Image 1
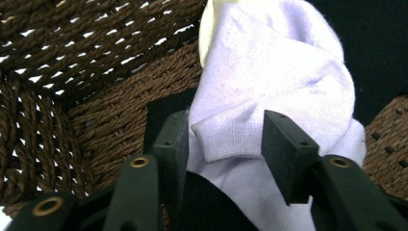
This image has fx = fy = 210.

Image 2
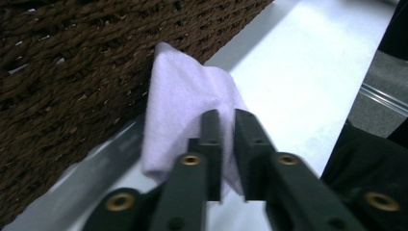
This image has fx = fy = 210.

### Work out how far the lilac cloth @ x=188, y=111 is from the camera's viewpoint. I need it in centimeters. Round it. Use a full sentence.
The camera sees the lilac cloth @ x=188, y=111 at a depth of 10 centimetres.

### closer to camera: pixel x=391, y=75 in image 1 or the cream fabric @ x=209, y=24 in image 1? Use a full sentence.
Out of pixel x=391, y=75 in image 1 and the cream fabric @ x=209, y=24 in image 1, closest to the camera is pixel x=391, y=75 in image 1.

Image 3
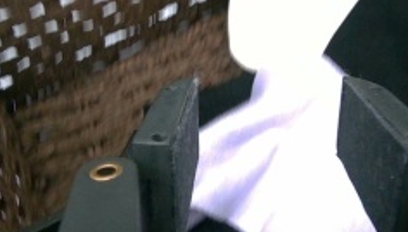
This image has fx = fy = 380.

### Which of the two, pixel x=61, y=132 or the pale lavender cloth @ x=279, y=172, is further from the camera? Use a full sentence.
Looking at pixel x=61, y=132 and the pale lavender cloth @ x=279, y=172, the one further back is pixel x=61, y=132.

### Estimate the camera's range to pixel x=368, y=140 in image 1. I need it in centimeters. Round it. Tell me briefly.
Pixel x=368, y=140 in image 1 is at a depth of 14 centimetres.

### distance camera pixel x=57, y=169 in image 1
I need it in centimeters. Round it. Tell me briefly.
The depth at pixel x=57, y=169 in image 1 is 12 centimetres.

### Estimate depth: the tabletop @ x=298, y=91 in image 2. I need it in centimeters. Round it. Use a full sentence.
The image puts the tabletop @ x=298, y=91 in image 2 at a depth of 19 centimetres.

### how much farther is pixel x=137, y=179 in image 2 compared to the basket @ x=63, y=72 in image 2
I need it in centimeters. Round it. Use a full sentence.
The front-to-back separation from the basket @ x=63, y=72 in image 2 back to pixel x=137, y=179 in image 2 is 4 centimetres.

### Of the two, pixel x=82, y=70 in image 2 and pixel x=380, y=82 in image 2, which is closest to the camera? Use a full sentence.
Between pixel x=82, y=70 in image 2 and pixel x=380, y=82 in image 2, the one that comes first in depth is pixel x=82, y=70 in image 2.

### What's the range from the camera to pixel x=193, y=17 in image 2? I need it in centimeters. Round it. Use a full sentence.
The distance between the lens and pixel x=193, y=17 in image 2 is 15 centimetres.

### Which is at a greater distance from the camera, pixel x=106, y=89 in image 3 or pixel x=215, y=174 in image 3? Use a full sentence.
Comparing pixel x=106, y=89 in image 3 with pixel x=215, y=174 in image 3, the object at greater depth is pixel x=106, y=89 in image 3.

